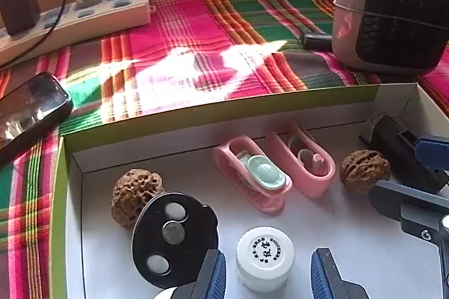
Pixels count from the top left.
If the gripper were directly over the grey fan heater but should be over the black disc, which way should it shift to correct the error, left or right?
left
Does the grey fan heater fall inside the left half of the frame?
no
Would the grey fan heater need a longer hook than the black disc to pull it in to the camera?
yes
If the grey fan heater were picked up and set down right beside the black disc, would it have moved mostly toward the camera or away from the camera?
toward the camera
